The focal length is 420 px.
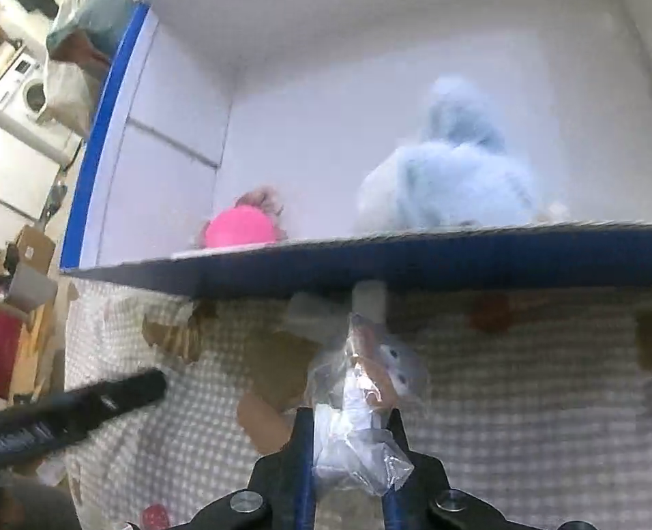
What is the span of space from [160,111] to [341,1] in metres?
0.159

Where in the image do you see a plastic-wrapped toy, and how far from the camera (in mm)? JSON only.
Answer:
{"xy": [363, 389], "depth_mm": 106}

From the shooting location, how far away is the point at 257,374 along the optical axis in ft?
0.794

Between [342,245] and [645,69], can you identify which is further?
[645,69]

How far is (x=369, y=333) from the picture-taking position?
0.410 feet

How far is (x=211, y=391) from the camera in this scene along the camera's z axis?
0.834 ft

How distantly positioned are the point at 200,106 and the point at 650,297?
34.1 centimetres

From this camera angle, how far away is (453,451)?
16.6 cm

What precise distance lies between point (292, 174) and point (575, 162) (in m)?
0.185

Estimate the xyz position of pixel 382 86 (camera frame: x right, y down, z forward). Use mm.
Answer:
(38, -124, 271)

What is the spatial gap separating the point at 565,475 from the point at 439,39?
0.273 metres

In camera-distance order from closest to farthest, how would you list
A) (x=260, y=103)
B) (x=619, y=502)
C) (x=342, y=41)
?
(x=619, y=502), (x=342, y=41), (x=260, y=103)

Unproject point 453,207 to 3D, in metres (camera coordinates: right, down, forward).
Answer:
(0.044, -0.021, 0.141)

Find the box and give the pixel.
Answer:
[421,260]

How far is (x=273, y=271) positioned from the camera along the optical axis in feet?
0.561

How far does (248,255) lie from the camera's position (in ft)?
0.468

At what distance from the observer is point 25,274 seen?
4.924 feet

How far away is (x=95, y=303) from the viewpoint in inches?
15.61

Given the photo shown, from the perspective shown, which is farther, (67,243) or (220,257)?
(67,243)

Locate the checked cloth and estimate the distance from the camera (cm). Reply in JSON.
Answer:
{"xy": [557, 444], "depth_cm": 14.2}
